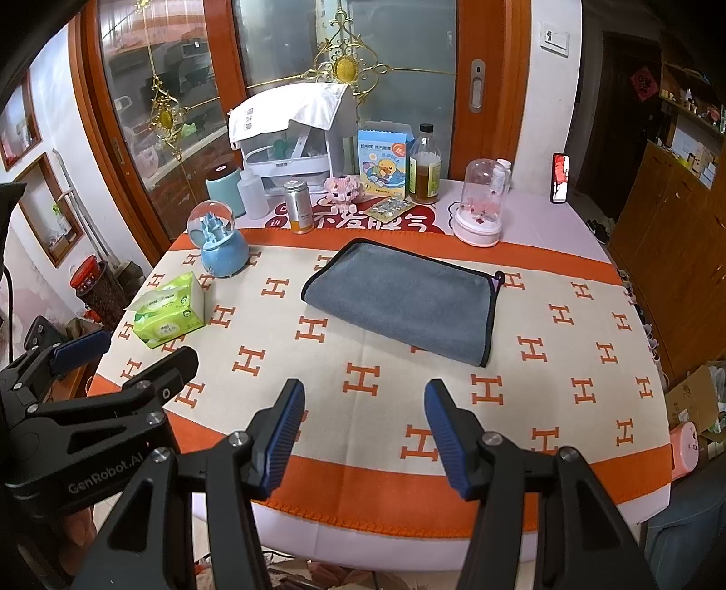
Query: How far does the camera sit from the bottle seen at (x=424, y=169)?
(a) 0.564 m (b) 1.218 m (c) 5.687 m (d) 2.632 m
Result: (a)
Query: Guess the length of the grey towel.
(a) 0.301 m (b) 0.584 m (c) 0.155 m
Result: (a)
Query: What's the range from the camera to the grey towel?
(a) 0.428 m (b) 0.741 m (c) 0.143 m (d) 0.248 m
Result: (a)
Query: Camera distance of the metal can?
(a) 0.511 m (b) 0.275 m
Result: (a)
